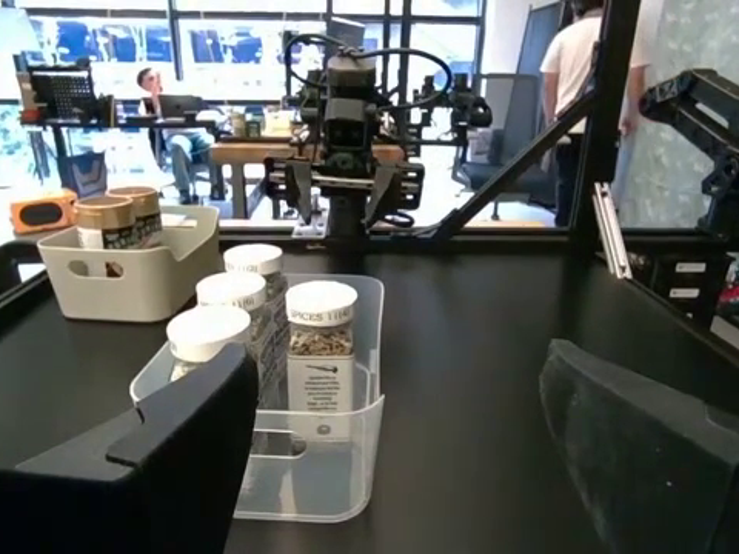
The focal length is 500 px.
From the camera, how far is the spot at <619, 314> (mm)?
About 533 mm.
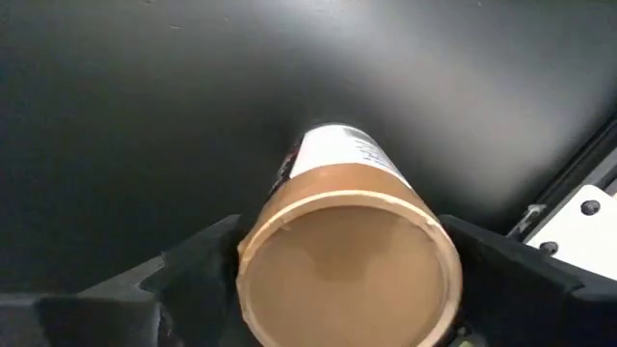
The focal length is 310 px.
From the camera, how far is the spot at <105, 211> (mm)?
About 199 mm.
